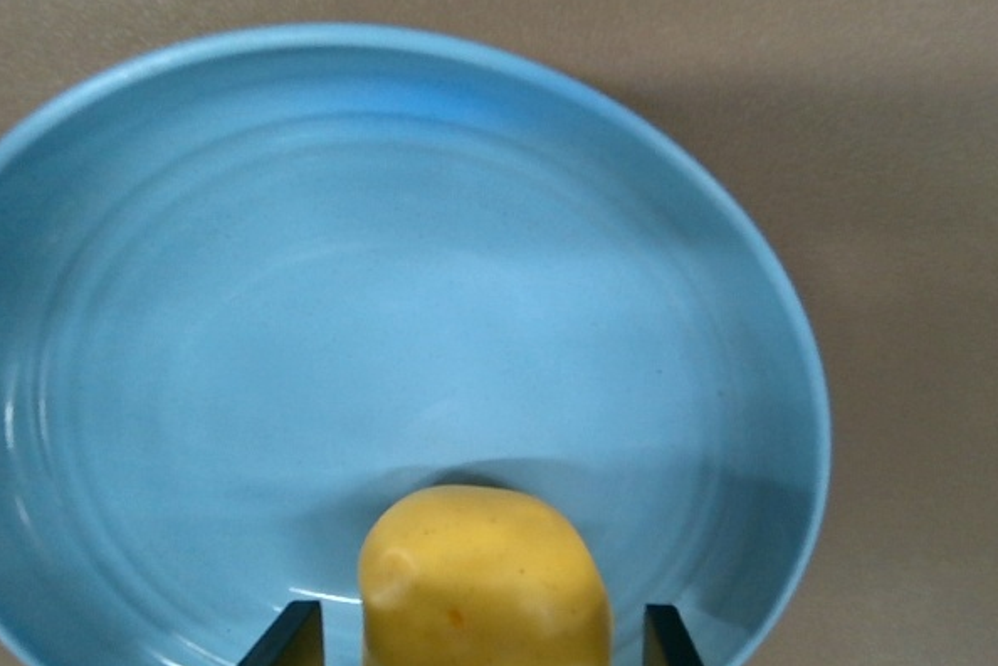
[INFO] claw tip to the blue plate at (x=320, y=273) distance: 9.5 cm.
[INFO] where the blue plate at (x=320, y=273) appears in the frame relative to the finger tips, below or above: Above.
